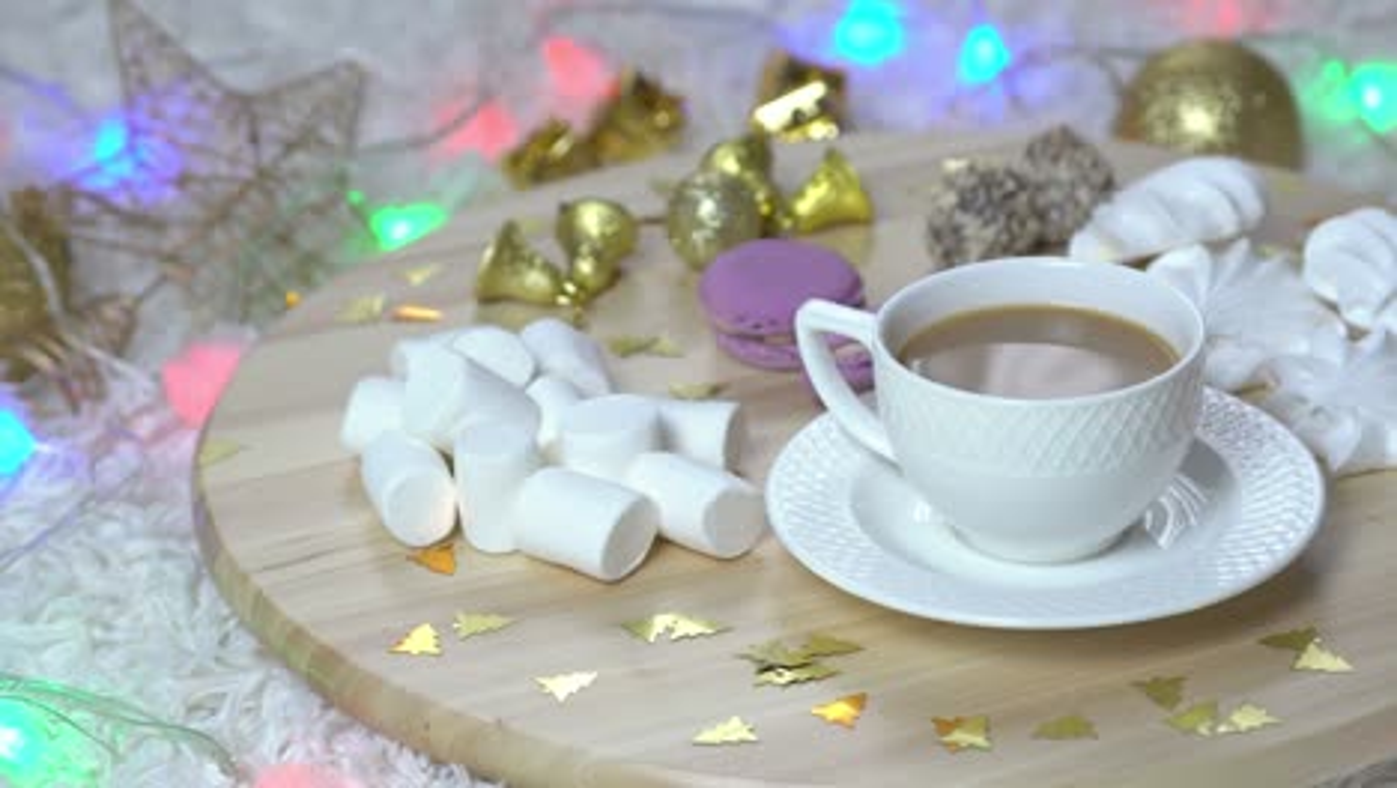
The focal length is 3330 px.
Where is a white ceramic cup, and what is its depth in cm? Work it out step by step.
Location: (1019, 440)
Edges: (801, 356), (1189, 443)
Size in the image = √((1189 - 801)² + (443 - 356)²) = 398 px
Physical size ≈ 10.3 cm
Distance from the camera = focal length · physical size / size in the image = 3330 · 10.3 / 398 = 86.2 cm
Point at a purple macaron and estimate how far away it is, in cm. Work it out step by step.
Location: (774, 302)
Edges: (699, 282), (867, 353)
Size in the image = √((867 - 699)² + (353 - 282)²) = 182 px
Physical size ≈ 5.5 cm
Distance from the camera = focal length · physical size / size in the image = 3330 · 5.5 / 182 = 100.6 cm
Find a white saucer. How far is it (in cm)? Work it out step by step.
Location: (1120, 583)
Edges: (786, 541), (1317, 523)
Size in the image = √((1317 - 786)² + (541 - 523)²) = 531 px
Physical size ≈ 14.1 cm
Distance from the camera = focal length · physical size / size in the image = 3330 · 14.1 / 531 = 88.4 cm
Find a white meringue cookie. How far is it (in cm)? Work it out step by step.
Location: (1174, 210)
Edges: (1070, 246), (1261, 183)
Size in the image = √((1261 - 1070)² + (246 - 183)²) = 201 px
Physical size ≈ 6.3 cm
Distance from the camera = focal length · physical size / size in the image = 3330 · 6.3 / 201 = 104.4 cm
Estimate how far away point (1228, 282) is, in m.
1.012
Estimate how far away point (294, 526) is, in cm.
93.8
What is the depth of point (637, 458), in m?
0.928
